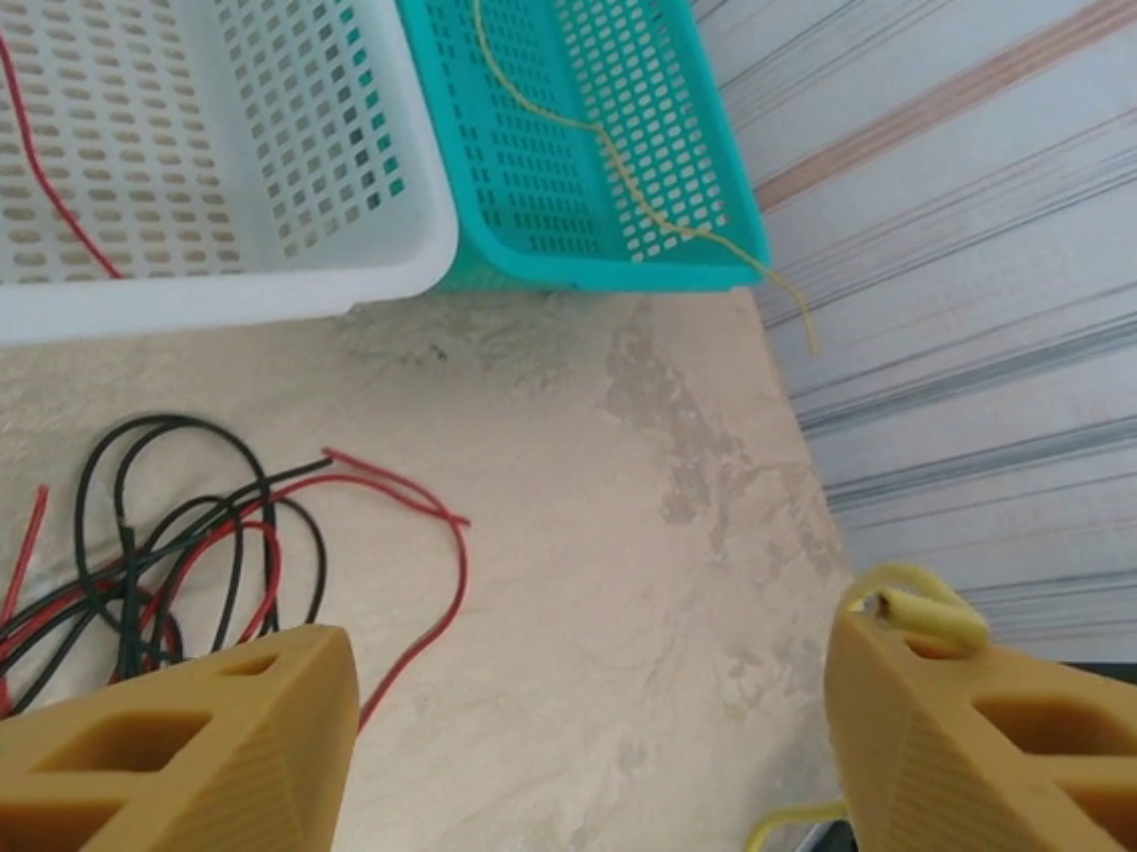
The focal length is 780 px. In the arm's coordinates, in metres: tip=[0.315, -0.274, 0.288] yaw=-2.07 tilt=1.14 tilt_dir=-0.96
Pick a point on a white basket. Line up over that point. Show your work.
White basket: at (217, 75)
Where the gripper would land: (35, 731)
Error right in the picture ≈ -0.013 m, ignoring height (the point only appears right of the landing spot because of the viewpoint)
Error up in the picture ≈ 0.291 m
Picture right, in the arm's axes = (cos(yaw), sin(yaw)) = (cos(-2.07), sin(-2.07)) = (-0.479, -0.878)
Picture up, in the arm's axes = (-sin(yaw), cos(yaw)) = (0.878, -0.479)
Move = error right * picture right + error up * picture up = -0.013 * (-0.479, -0.878) + 0.291 * (0.878, -0.479) = (0.262, -0.128) m
Target = tip + move = (0.315, -0.274) + (0.262, -0.128) = (0.577, -0.402) m
Length of the move = sqrt(0.262^2 + (-0.128)^2) = 0.292 m
Lined up before moving (within 0.02 m)? 0.292 >= 0.02, so no
